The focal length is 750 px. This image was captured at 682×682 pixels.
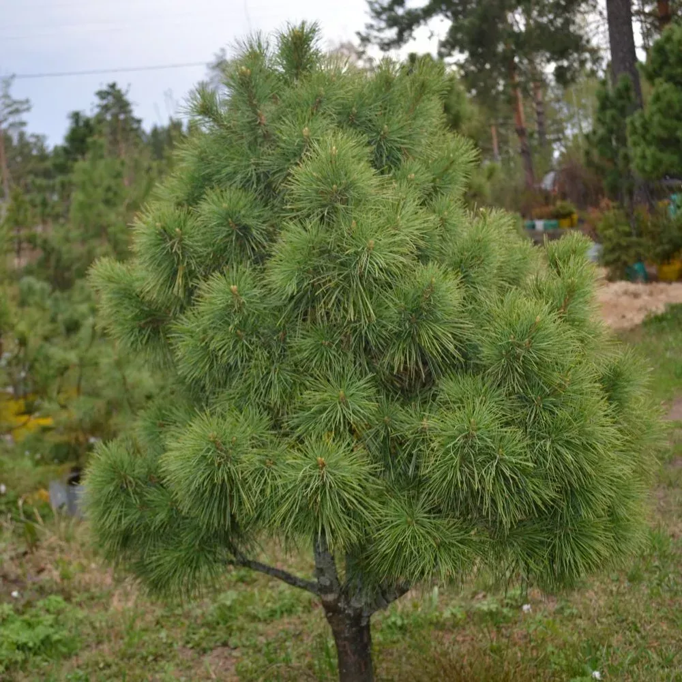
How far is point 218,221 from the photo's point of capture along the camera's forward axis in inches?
87.6

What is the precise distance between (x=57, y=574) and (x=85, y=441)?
1.80 metres

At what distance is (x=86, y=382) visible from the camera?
6.46m

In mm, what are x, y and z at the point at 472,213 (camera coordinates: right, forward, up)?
(430, 2451, 417)

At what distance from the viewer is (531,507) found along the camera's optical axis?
2.05 meters

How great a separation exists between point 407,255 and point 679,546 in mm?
2705

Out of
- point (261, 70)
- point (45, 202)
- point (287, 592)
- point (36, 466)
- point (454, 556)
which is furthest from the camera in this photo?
point (45, 202)

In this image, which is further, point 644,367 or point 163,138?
point 163,138

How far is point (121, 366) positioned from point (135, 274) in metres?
3.33

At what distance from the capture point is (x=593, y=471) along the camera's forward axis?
201cm

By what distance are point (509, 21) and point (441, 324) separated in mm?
13747

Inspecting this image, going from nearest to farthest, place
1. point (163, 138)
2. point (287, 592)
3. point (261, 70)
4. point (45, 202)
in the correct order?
point (261, 70) < point (287, 592) < point (45, 202) < point (163, 138)

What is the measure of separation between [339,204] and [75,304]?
626cm

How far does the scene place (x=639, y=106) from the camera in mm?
9906

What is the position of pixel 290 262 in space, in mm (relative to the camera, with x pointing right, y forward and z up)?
(-137, 2047, 214)

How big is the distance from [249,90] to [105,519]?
1438 millimetres

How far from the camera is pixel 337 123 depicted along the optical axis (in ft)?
7.77

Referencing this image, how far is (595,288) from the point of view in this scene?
2311 mm

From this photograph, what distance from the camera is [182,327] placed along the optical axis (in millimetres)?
2209

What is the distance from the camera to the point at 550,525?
2.10 m

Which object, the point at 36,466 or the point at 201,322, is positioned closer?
the point at 201,322

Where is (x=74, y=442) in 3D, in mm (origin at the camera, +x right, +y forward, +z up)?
(-2240, 6293, -852)

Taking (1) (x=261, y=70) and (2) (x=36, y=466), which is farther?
(2) (x=36, y=466)
